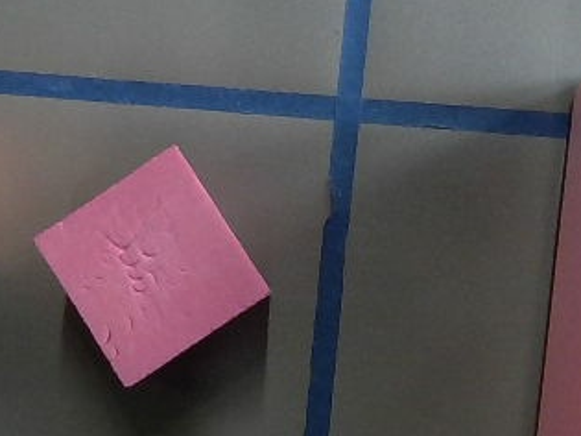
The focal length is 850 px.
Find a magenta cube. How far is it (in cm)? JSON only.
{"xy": [152, 268], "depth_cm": 29.3}
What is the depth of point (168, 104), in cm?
35.3
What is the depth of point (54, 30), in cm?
35.8
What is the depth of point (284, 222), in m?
0.347
